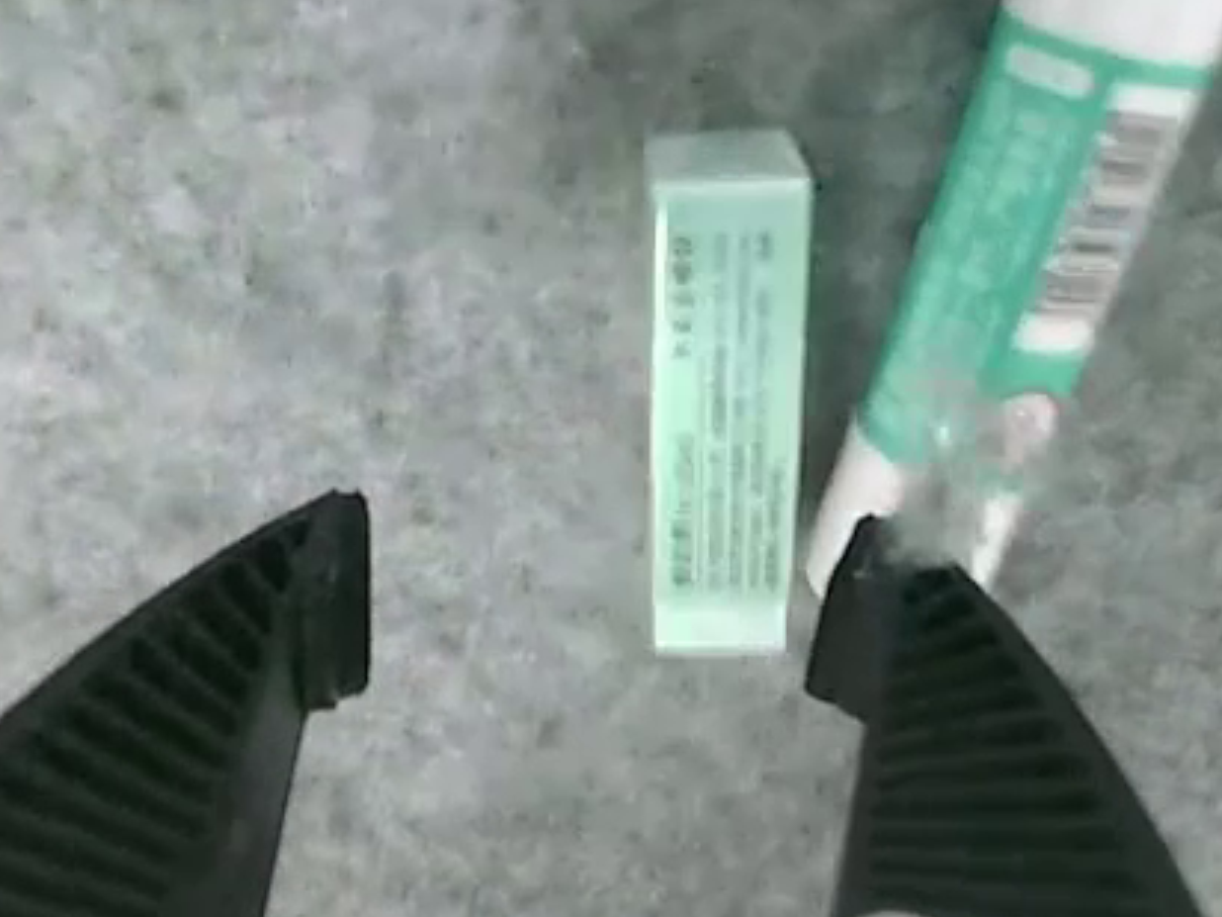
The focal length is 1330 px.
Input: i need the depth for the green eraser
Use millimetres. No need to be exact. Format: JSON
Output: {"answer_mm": 147}
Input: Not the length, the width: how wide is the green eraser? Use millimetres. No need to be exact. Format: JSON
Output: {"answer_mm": 17}
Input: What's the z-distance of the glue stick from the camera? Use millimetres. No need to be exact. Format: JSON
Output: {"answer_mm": 135}
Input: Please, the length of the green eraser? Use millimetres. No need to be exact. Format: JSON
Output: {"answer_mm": 62}
